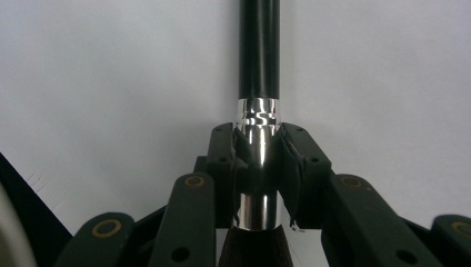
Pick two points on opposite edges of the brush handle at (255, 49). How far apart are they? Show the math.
True span ≈ 1.3 cm
Opposite edges: (240, 49), (278, 49)
Span in pixels = 278 − 240 = 38 px
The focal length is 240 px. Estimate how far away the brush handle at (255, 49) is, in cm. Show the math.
Distance from the camera = focal length × true span ÷ span in pixels = 240 × 1.3 ÷ 38 = 8.2 cm
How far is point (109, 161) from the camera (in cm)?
11.4
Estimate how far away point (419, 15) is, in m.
0.112
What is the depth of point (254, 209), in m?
0.081
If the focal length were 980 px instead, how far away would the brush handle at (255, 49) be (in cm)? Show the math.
Distance from the camera = focal length × true span ÷ span in pixels = 980 × 1.3 ÷ 38 = 33.5 cm
